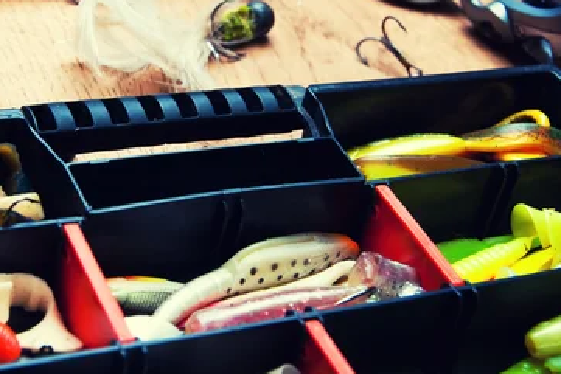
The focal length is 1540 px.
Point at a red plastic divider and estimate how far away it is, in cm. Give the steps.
Location: (89, 295)
Endpoints: (64, 225), (106, 345)
Apparent size = sqrt((106 - 64)^2 + (345 - 225)^2) = 127 px
True size ≈ 3.0 cm
Distance = focal length * true size / apparent size = 1540 * 3.0 / 127 = 36.4 cm
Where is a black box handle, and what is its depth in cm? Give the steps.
Location: (167, 120)
Endpoints: (33, 126), (300, 107)
Apparent size = sqrt((300 - 33)^2 + (126 - 107)^2) = 268 px
True size ≈ 7.2 cm
Distance = focal length * true size / apparent size = 1540 * 7.2 / 268 = 41.4 cm
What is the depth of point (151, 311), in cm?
38.8
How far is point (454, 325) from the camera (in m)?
0.388
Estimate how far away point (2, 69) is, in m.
0.470
